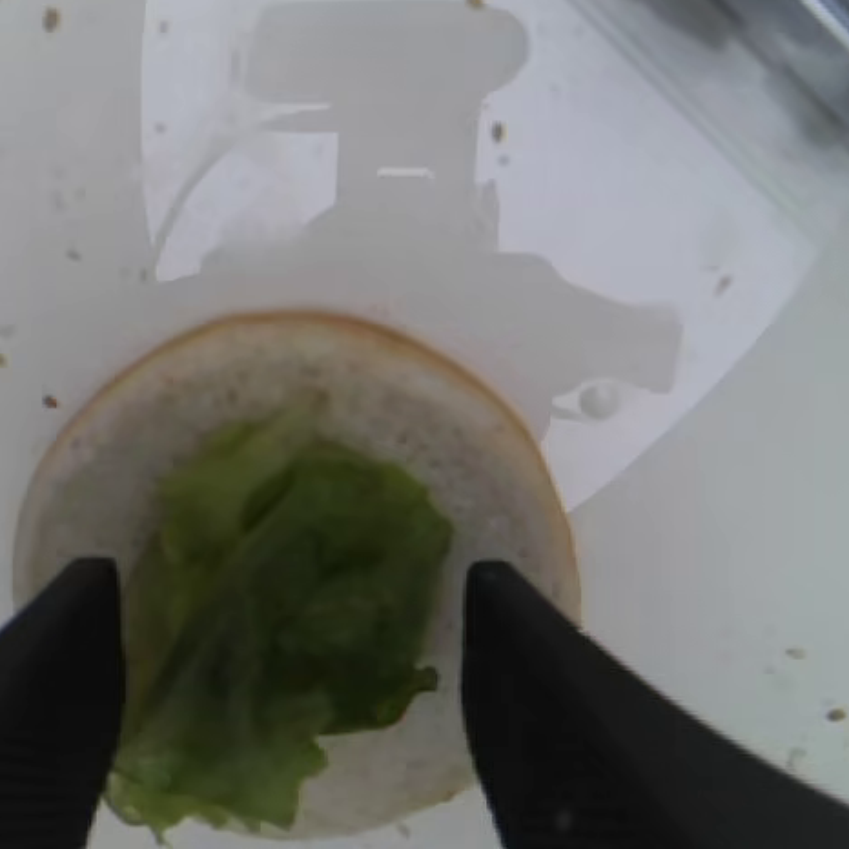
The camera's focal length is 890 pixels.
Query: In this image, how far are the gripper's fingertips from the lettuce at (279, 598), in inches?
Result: ~0.4 in.
